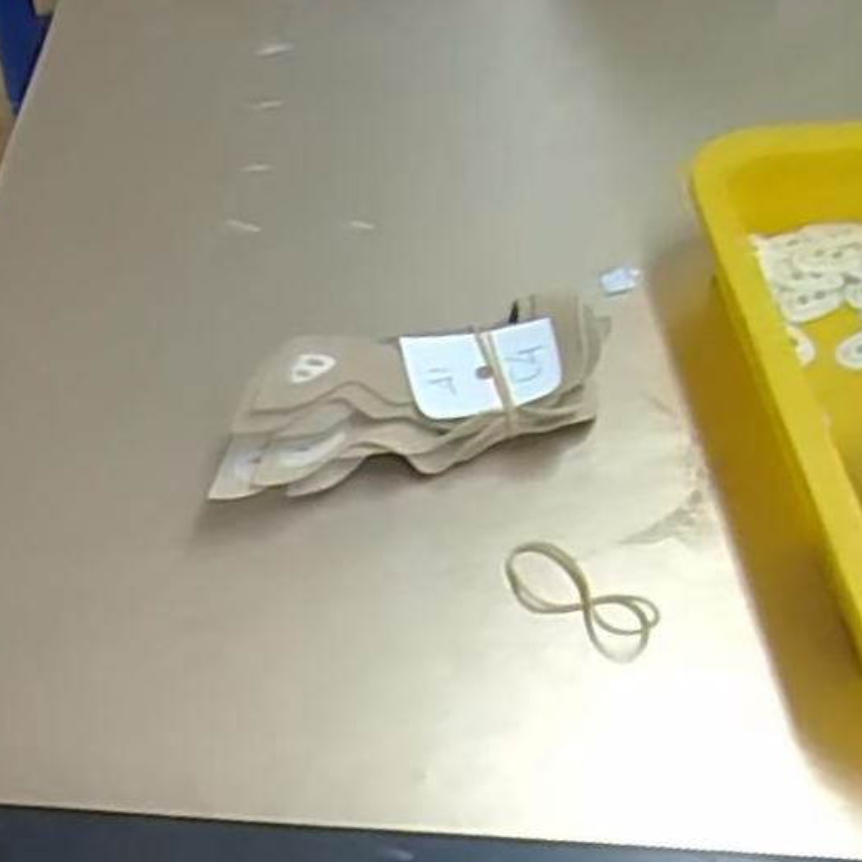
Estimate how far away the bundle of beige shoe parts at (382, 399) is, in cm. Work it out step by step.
Edges: (229, 429), (598, 365)
Physical size ≈ 13.1 cm
Size in pixels = √((598 - 229)² + (429 - 365)²) = 375 px
Focal length ≈ 1120 px
Distance = focal length × physical size / size in pixels = 1120 × 13.1 / 375 = 39.1 cm
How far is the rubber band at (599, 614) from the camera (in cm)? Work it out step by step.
Edges: (506, 557), (649, 640)
Physical size ≈ 5.4 cm
Size in pixels = √((649 - 506)² + (640 - 557)²) = 165 px
Distance = focal length × physical size / size in pixels = 1120 × 5.4 / 165 = 36.7 cm
